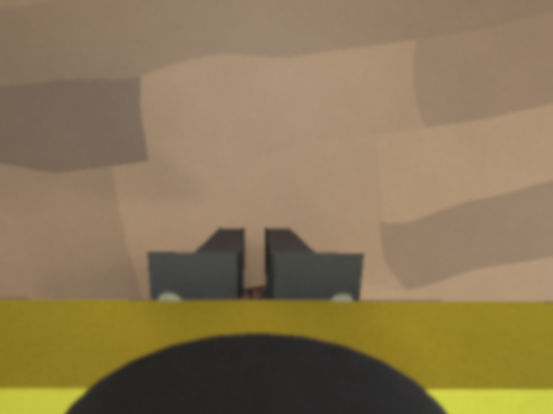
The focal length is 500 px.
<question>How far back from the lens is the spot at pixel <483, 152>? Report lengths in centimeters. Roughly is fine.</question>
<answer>Maybe 17 cm.</answer>
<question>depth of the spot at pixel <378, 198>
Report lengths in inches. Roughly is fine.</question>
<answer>I'd say 7 in.</answer>
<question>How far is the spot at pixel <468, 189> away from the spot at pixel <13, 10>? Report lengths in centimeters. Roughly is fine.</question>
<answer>About 16 cm, straight-line.</answer>
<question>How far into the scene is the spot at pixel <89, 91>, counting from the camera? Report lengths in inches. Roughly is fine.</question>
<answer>Close to 6 in.</answer>
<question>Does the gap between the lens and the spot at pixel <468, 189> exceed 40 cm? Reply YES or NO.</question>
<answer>NO.</answer>
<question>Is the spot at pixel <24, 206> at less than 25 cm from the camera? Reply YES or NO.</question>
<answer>YES.</answer>
